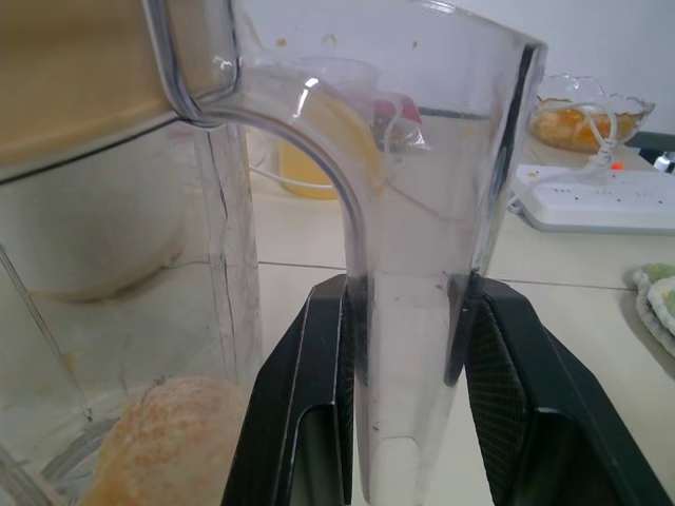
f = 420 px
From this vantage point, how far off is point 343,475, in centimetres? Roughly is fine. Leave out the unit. 7
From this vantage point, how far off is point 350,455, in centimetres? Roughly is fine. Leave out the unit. 7
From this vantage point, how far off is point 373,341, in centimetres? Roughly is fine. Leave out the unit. 8
